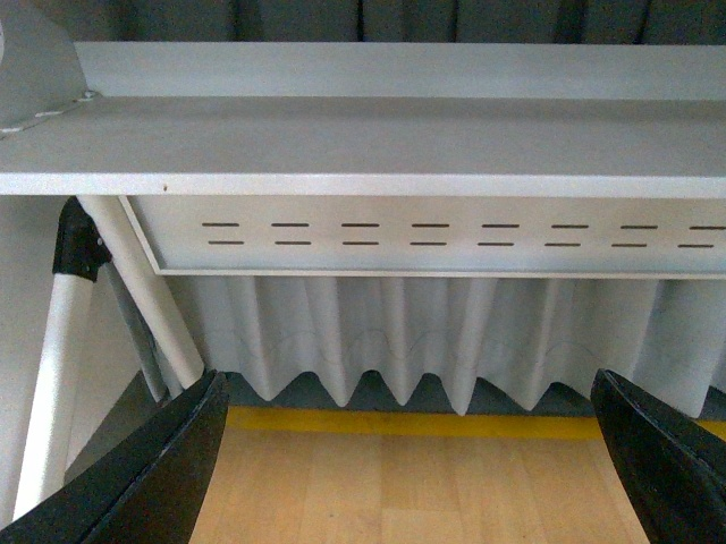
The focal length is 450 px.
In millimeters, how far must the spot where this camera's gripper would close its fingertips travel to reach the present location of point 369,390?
765

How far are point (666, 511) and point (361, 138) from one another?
15.61 inches

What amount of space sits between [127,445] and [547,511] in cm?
75.0

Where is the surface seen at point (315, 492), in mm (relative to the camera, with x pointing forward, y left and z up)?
(707, 73, -336)

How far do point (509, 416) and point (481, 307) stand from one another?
0.308 metres

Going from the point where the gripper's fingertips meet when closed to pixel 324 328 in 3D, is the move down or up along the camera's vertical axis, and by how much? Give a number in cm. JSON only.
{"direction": "down", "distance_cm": 5.5}

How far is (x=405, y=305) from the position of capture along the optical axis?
65.8cm

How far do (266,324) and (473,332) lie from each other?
0.321 m

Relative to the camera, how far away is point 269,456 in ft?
2.524

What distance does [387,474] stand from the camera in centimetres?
73.4

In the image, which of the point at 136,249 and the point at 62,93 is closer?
the point at 62,93

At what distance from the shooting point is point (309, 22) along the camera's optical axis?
1.766ft

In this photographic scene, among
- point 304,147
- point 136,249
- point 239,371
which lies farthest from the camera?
point 239,371

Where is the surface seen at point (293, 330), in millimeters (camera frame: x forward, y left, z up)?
(757, 116, -87)

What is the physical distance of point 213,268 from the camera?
1.904ft

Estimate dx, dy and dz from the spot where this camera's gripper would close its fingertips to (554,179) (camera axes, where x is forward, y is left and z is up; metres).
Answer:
(0.263, -0.146, 0.102)

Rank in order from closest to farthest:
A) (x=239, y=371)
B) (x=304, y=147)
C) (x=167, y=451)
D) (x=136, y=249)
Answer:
(x=167, y=451) < (x=304, y=147) < (x=136, y=249) < (x=239, y=371)

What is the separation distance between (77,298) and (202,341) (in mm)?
256

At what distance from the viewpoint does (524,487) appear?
708 mm

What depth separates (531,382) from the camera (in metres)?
0.730

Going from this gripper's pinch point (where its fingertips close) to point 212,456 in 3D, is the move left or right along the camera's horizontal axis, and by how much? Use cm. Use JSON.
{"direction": "left", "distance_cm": 3.9}

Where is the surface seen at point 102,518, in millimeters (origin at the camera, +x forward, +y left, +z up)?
(61, 35, -33)

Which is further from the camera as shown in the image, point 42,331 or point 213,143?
point 42,331

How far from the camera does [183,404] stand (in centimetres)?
8.5

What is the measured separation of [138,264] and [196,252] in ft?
0.254

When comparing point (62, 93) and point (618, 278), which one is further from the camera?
point (618, 278)

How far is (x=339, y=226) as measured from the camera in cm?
54.3
